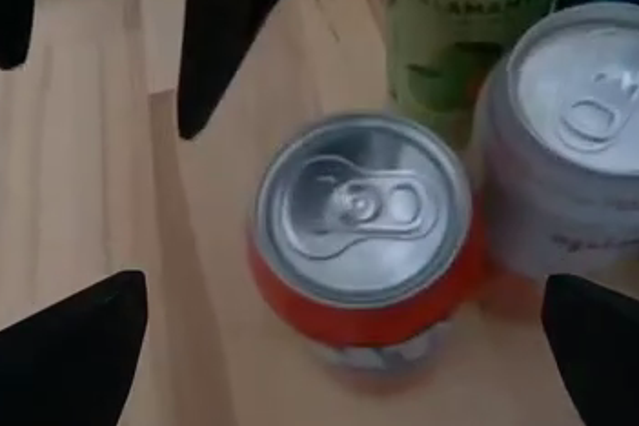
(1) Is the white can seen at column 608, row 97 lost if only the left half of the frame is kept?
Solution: yes
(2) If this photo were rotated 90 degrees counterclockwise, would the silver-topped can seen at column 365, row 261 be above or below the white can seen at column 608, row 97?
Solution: below
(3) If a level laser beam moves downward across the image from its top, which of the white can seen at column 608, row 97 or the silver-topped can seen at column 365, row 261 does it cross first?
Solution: the white can
